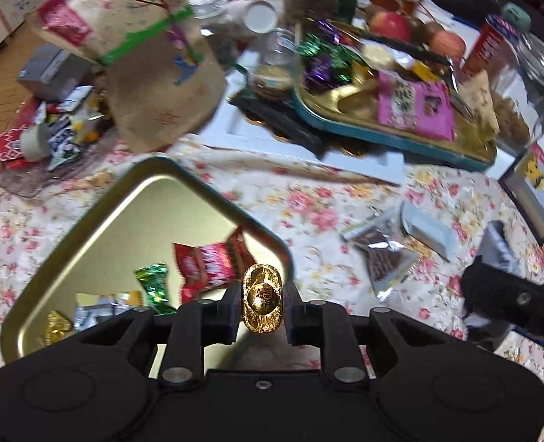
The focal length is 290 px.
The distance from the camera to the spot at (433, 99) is 11.3 inches.
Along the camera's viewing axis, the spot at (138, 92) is 10.5 inches out.
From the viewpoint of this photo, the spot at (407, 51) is 12.5 inches away.
